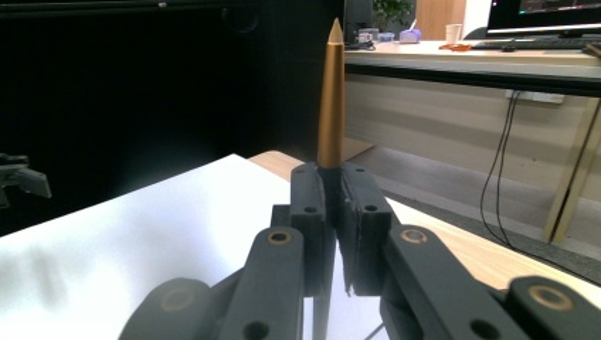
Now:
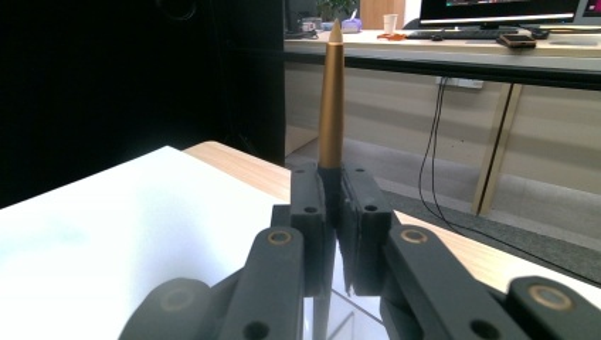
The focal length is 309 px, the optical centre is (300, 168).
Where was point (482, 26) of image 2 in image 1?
[562, 34]
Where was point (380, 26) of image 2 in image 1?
[442, 36]
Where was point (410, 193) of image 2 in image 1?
[469, 213]
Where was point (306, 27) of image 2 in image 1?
[363, 38]
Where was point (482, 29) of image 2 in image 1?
[562, 37]
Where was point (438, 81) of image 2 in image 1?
[509, 95]
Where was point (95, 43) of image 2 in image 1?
[167, 55]
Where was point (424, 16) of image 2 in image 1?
[492, 25]
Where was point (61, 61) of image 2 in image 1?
[138, 72]
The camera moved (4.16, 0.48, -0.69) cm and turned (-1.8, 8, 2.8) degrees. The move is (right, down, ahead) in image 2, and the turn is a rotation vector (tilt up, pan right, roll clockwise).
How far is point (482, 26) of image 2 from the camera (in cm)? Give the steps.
Match in image 1: (562, 34)
Lens distortion: small
Without the rotation = (562, 34) rotated by (1.8, -8, -2.8) degrees = (492, 25)
Disparity in x = 492 - 482 = 10 px
Pixels from centre = 492 - 300 = 192 px
Depth = (focal length * move right - pixels from centre * move ahead) / disparity = (309 * 4.16 - 192 * (-0.69)) / 10 = (1285.44 - (-132.48)) / 10 = 1417.92 / 10 = 141.8 cm
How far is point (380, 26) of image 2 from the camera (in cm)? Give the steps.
Match in image 1: (442, 36)
Lens distortion: small
Without the rotation = (442, 36) rotated by (1.8, -8, -2.8) degrees = (388, 26)
Disparity in x = 388 - 380 = 8 px, too small to triangulate
Estimated depth ≈ 198.0 cm
